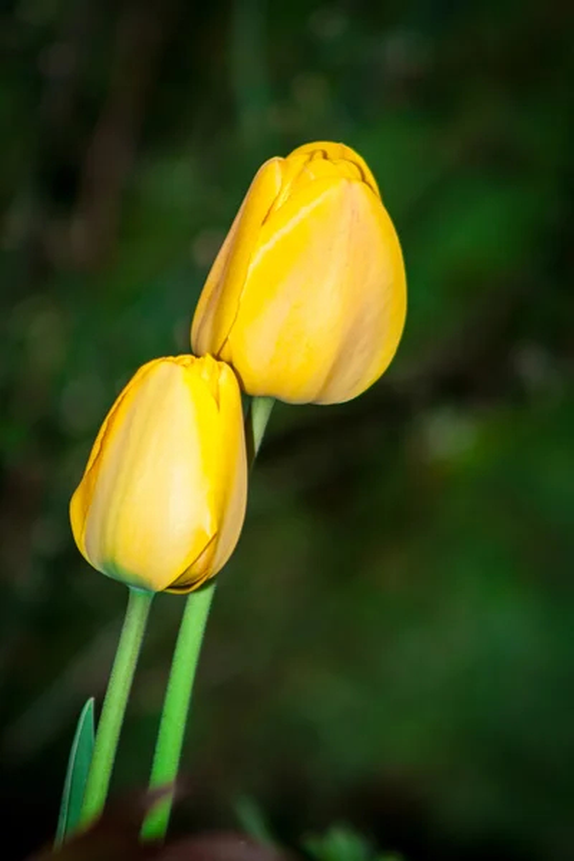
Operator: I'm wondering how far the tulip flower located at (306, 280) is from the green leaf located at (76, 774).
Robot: roughly 13.3 centimetres
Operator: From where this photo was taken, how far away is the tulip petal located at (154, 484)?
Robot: roughly 40.1 centimetres
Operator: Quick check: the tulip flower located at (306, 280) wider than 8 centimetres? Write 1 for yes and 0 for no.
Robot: 0
